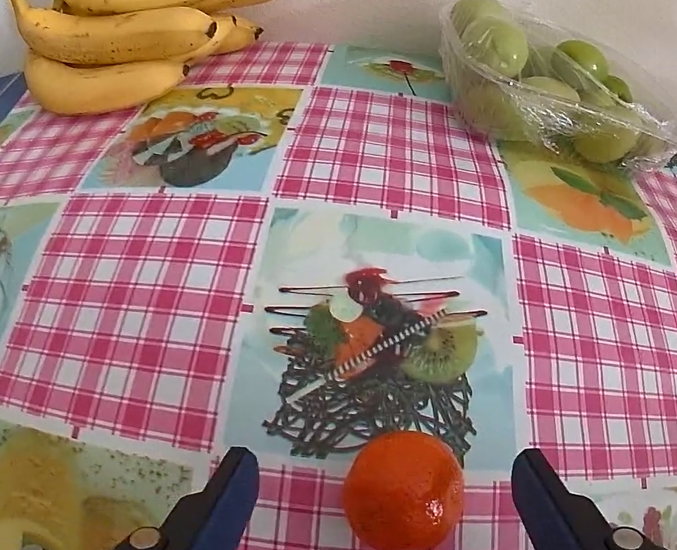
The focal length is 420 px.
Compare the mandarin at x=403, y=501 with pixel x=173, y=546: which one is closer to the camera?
pixel x=173, y=546

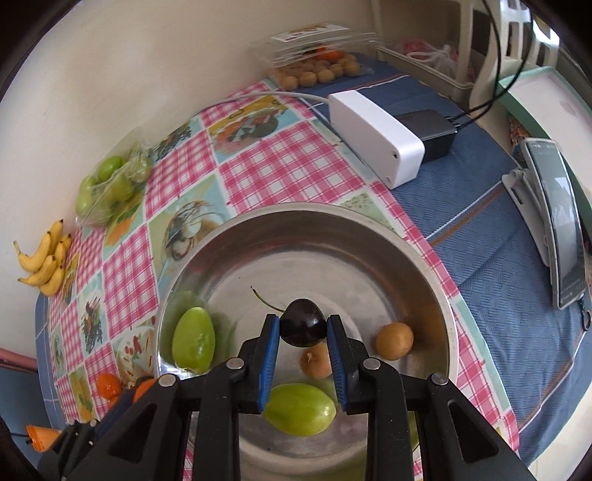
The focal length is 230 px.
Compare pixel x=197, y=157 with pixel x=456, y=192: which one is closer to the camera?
pixel x=456, y=192

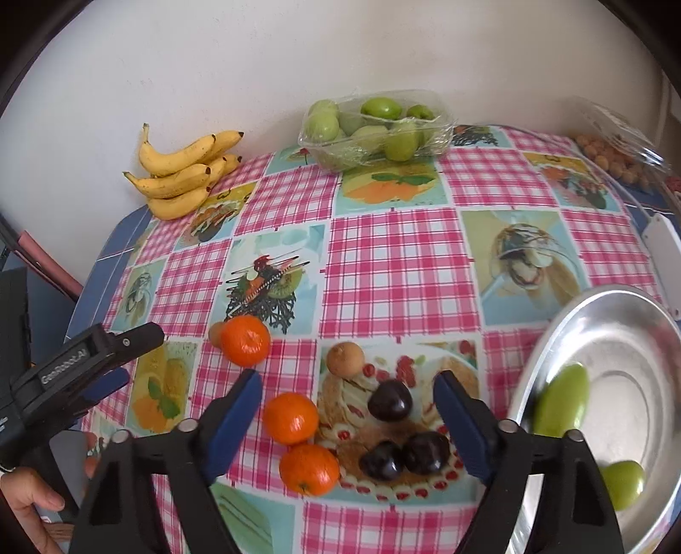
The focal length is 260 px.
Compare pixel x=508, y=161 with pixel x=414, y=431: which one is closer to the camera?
pixel x=414, y=431

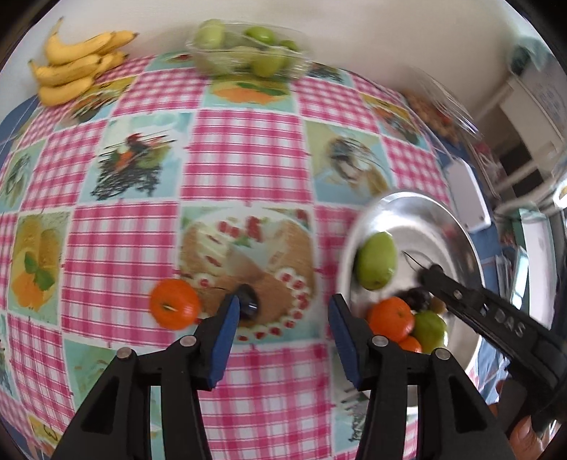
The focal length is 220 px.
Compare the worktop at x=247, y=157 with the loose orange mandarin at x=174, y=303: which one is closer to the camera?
loose orange mandarin

